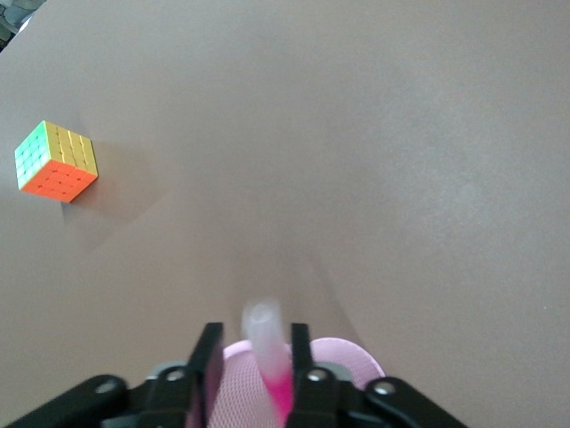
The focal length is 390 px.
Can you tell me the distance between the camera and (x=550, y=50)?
0.812 ft

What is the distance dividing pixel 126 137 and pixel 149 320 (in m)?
0.210

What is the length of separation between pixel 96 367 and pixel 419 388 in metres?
0.311

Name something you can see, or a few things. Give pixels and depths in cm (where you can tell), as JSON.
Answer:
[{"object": "pink marker", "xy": [268, 355], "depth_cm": 18.5}, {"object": "pink cup", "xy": [342, 357]}]

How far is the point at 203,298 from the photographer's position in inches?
13.30

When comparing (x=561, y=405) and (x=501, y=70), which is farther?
(x=501, y=70)

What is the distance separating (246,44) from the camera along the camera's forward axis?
37.9 centimetres

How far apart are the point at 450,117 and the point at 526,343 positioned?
15.0cm

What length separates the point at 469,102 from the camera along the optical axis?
0.265 meters

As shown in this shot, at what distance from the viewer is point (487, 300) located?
23.4cm

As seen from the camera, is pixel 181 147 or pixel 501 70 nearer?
pixel 501 70

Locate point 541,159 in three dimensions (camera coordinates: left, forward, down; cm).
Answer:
(-15.6, 23.7, -3.3)

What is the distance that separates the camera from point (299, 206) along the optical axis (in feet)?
1.022

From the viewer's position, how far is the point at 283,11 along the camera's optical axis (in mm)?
365

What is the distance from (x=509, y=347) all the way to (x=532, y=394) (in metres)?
0.026

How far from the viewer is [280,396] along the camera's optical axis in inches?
7.90

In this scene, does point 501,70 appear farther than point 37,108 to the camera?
No

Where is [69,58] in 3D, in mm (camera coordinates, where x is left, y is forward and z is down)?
(306, 543, -221)
